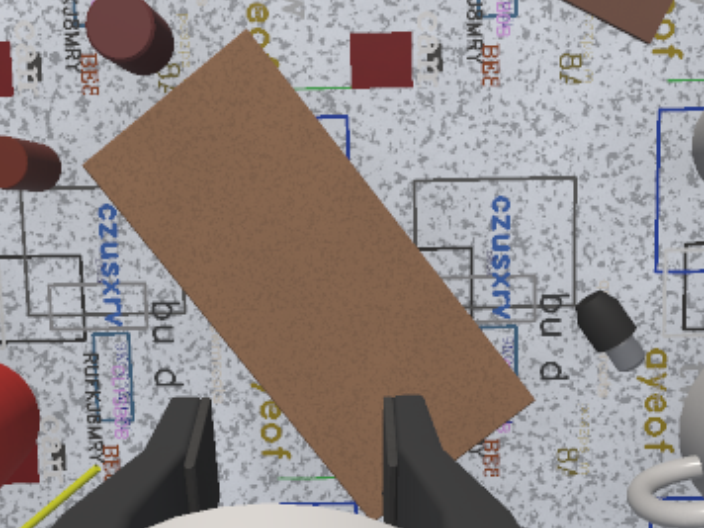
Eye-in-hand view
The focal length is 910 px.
distance from camera to the box @ 301,267	37 cm
direct distance the box @ 301,267–the cylinder @ 129,32	11 cm
depth reading for the plug @ 610,331	38 cm
point 481,455 distance from lens	40 cm
depth reading for the cylinder @ 129,32	36 cm
camera range to point 76,12	40 cm
